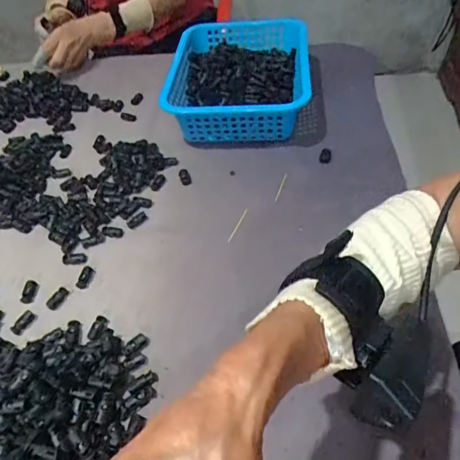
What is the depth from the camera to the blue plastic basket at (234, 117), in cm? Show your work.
Edges: (160, 93), (312, 92)
Real span across the view ≈ 25.2 cm
Apparent span = √((312 - 160)² + (93 - 92)²) = 152 px
Focal length ≈ 430 px
Distance = focal length × real span / apparent span = 430 × 25.2 / 152 = 71.3 cm
